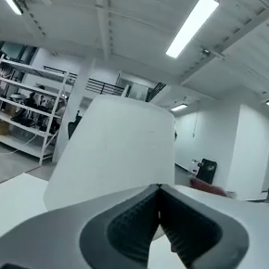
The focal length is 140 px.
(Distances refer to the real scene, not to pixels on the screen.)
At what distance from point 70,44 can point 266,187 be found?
654.3 cm

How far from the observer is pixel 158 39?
2229 mm

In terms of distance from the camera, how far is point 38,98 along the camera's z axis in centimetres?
404.8

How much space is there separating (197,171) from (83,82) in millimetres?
3724

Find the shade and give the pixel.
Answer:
(115, 145)

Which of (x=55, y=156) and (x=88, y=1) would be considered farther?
(x=55, y=156)

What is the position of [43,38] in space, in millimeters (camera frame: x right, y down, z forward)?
(-2568, -2467, 2979)

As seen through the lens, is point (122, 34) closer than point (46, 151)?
Yes

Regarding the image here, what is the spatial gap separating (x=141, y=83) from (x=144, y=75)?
2.66 meters

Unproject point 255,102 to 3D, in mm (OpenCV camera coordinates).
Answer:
(3017, -742, 2655)

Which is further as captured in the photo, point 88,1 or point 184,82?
point 184,82

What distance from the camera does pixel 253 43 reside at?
1406 mm

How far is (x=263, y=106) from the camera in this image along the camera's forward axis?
8.786ft

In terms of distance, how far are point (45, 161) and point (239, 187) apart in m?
4.35

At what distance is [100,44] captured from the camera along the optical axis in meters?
2.94

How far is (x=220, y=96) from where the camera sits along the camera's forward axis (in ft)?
11.05

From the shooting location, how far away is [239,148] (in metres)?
2.61

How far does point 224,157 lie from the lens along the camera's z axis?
281.3 centimetres
